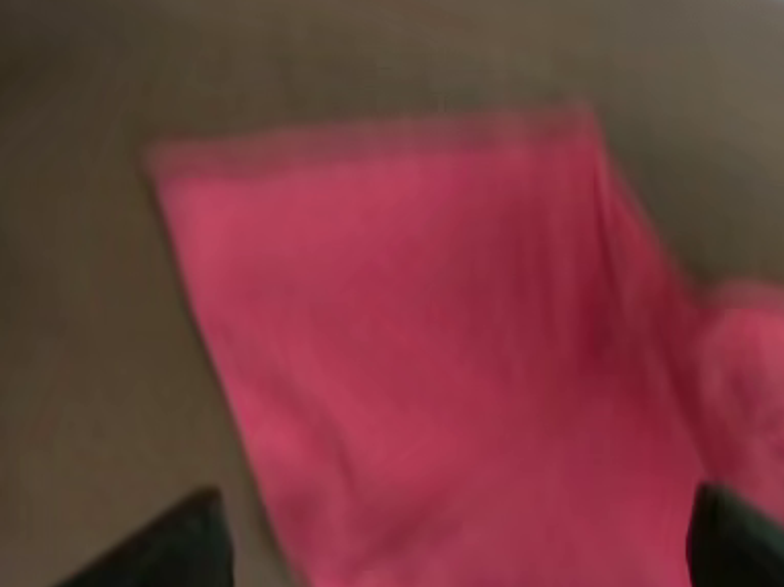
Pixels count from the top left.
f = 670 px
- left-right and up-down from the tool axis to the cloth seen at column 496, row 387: 1 inch to the right; 3 inches down.
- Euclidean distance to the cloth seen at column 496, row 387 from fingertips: 7 inches.
